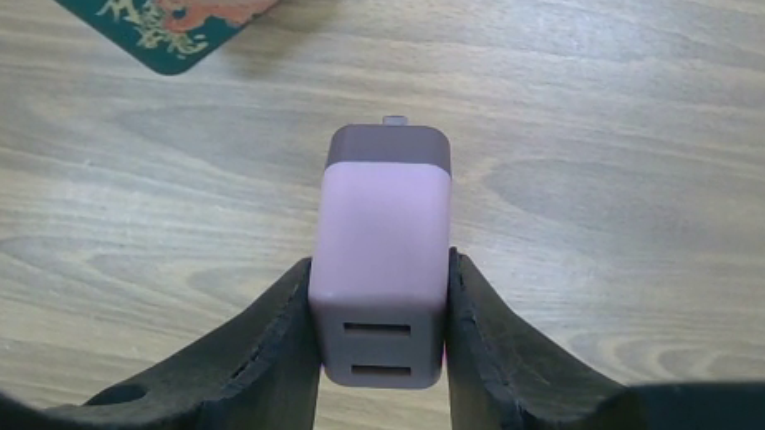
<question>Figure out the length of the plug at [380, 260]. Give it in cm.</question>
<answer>5.7 cm</answer>
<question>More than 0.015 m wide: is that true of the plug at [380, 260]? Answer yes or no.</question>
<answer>yes</answer>
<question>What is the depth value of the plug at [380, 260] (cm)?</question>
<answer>12.3 cm</answer>
